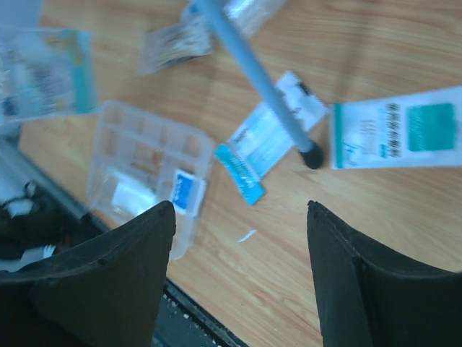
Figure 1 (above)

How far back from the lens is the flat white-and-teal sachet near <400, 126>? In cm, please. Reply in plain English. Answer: About 24.4 centimetres.
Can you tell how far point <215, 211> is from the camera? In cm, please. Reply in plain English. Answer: It's about 36.2 centimetres away.
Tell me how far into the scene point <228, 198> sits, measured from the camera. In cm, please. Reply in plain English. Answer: It's 35.1 centimetres away.
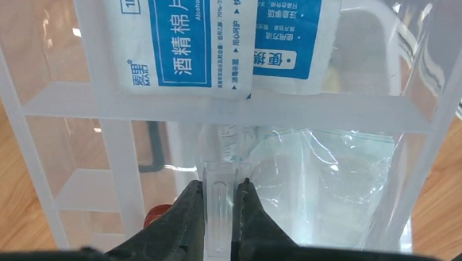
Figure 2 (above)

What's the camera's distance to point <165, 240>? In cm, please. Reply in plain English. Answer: The depth is 8.2 centimetres.
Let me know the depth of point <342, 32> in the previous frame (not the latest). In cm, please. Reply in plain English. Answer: Roughly 27.1 centimetres.
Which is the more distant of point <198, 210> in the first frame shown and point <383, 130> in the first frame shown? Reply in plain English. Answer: I think point <198, 210> in the first frame shown.
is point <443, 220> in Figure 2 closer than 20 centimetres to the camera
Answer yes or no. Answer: no
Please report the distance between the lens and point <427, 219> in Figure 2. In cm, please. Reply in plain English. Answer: I'd estimate 35.5 centimetres.
